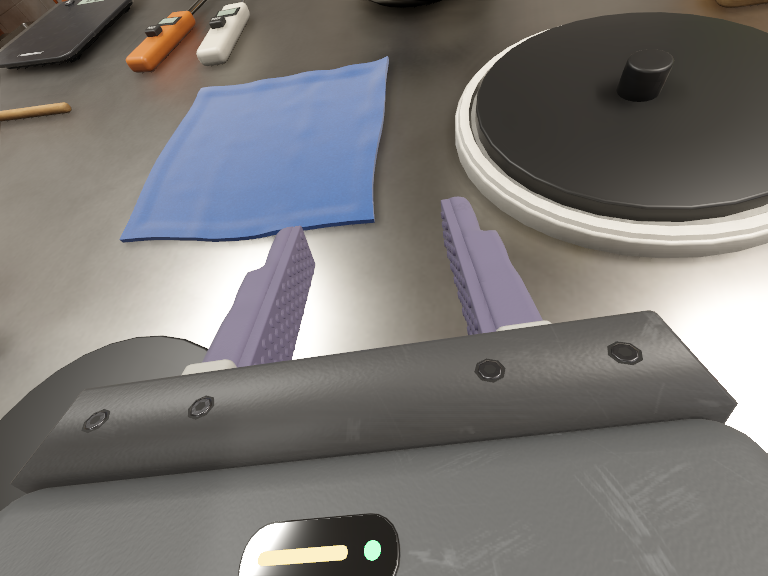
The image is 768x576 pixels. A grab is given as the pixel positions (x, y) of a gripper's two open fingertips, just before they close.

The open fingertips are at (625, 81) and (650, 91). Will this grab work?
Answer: No

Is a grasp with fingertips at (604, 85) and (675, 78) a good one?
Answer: Yes

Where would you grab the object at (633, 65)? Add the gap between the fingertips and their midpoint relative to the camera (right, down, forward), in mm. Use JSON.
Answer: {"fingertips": [[603, 80], [680, 88]], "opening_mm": 49, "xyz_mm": [183, -146, 262]}

